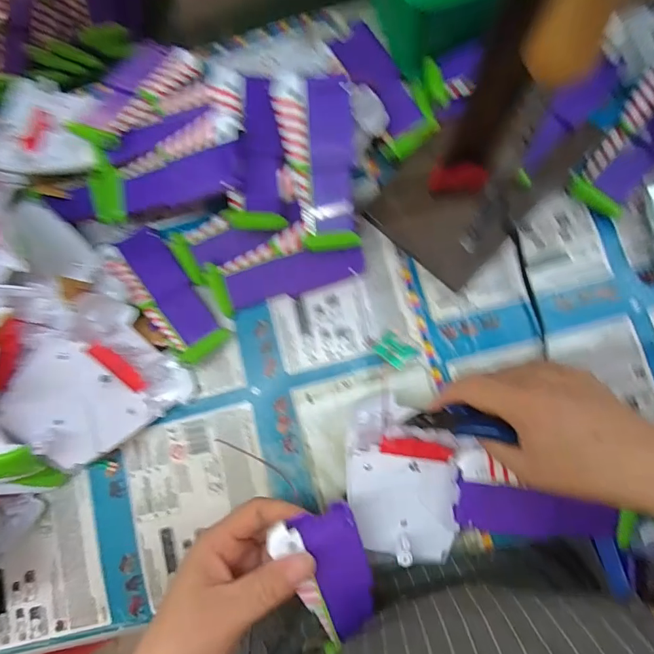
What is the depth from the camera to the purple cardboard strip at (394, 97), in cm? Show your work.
Edge pixels: (352, 26), (419, 144)
True size across the line of sight ~ 10.7 cm
Size in the image = sqrt((419 - 352)**2 + (144 - 26)**2) = 136 px
Focal length ~ 410 px
Distance = focal length * true size / size in the image = 410 * 10.7 / 136 = 32.3 cm
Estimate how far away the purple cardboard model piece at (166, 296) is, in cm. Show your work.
Edge pixels: (122, 239), (209, 354)
True size across the line of sight ~ 11.3 cm
Size in the image = sqrt((209 - 122)**2 + (354 - 239)**2) = 144 px
Distance = focal length * true size / size in the image = 410 * 11.3 / 144 = 32.2 cm
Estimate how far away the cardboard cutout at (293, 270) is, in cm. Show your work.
Edge pixels: (207, 289), (360, 238)
True size across the line of sight ~ 12.5 cm
Size in the image = sqrt((360 - 207)**2 + (289 - 238)**2) = 161 px
Distance = focal length * true size / size in the image = 410 * 12.5 / 161 = 31.8 cm
